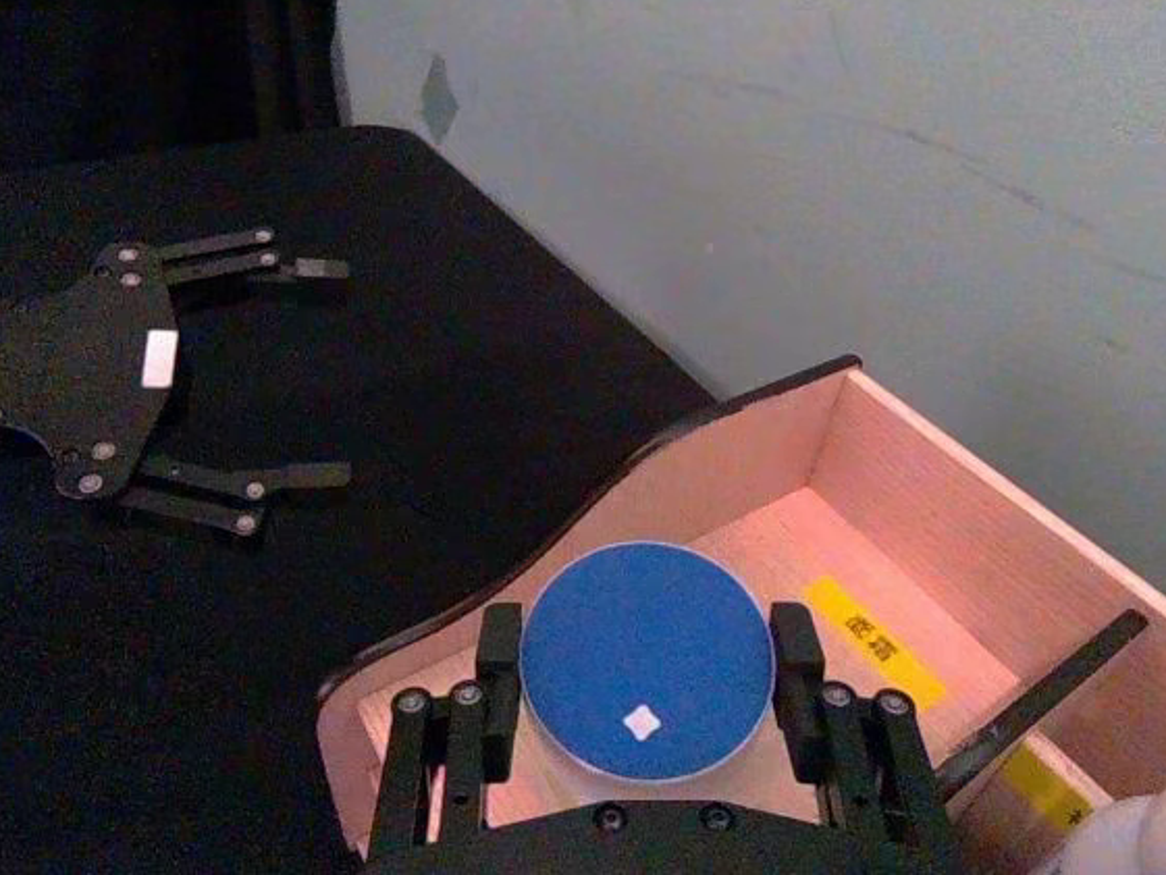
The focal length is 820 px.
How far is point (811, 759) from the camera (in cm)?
13.7
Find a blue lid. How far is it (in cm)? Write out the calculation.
Location: (647, 657)
Opposite edges: (646, 543), (646, 780)
Span in the image = 780 - 543 = 237 px
Real span ≈ 4.4 cm
Depth = focal length × real span / span in the image = 820 × 4.4 / 237 = 15.2 cm
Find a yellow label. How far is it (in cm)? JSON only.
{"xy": [901, 668], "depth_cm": 24.5}
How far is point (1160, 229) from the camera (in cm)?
26.4
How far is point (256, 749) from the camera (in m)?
0.29
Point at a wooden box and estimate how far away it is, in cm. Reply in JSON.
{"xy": [948, 589], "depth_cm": 25.8}
